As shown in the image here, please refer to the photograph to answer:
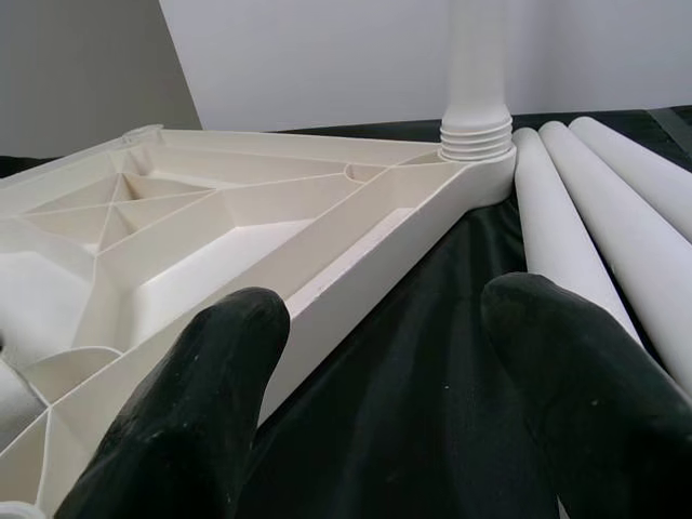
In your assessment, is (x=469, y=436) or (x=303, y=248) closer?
(x=469, y=436)

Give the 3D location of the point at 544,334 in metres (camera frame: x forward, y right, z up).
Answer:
(0.074, 0.034, -0.014)

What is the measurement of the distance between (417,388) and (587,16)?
389 millimetres

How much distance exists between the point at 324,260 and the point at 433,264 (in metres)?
0.057

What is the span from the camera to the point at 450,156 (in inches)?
10.78

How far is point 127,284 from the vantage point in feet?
0.806

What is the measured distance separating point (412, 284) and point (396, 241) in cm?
2.7

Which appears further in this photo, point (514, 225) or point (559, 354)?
point (514, 225)

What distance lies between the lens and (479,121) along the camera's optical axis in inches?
10.32

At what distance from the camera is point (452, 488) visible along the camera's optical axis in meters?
0.127

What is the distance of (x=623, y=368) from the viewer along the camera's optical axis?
2.41 inches

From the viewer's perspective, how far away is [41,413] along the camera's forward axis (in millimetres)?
131

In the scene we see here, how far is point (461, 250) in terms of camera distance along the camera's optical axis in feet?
0.787

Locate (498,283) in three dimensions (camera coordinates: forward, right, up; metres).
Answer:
(0.098, 0.035, -0.007)

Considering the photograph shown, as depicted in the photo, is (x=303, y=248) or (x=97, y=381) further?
(x=303, y=248)

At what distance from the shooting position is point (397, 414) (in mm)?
154

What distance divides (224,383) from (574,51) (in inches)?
17.91

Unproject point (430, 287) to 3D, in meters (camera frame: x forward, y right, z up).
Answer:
(0.216, 0.043, -0.016)

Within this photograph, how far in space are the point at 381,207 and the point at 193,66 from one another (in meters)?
0.416

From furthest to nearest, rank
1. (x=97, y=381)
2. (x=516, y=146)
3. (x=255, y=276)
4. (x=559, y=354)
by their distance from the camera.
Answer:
(x=516, y=146)
(x=255, y=276)
(x=97, y=381)
(x=559, y=354)

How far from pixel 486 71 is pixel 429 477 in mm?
223

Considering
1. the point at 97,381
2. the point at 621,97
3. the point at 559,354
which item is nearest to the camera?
the point at 559,354

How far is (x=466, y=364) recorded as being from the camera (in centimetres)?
17.0
